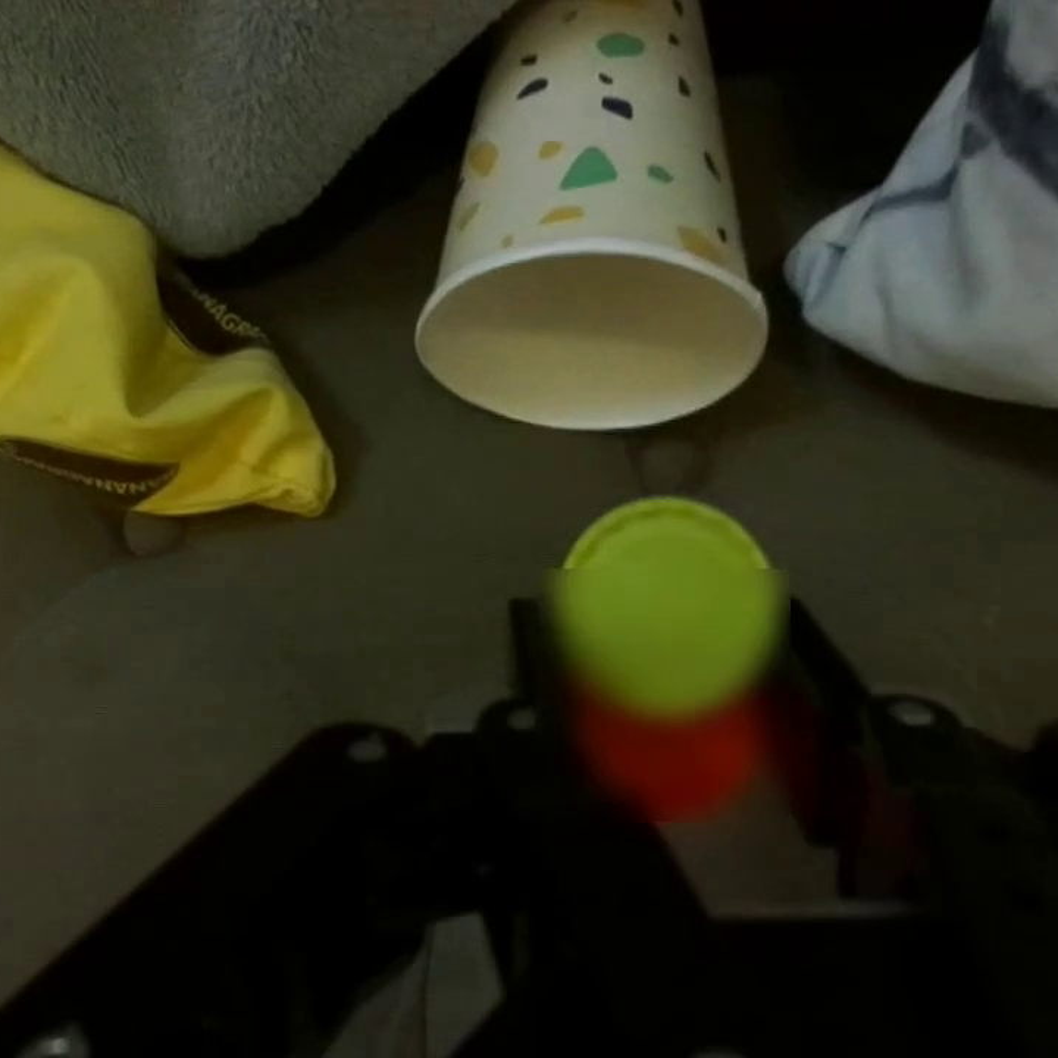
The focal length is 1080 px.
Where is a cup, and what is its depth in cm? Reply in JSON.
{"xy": [594, 318], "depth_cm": 30.7}
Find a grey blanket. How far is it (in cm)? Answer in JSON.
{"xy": [196, 108], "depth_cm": 27.6}
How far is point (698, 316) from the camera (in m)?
0.291
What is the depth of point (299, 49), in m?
0.261
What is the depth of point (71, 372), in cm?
28.2
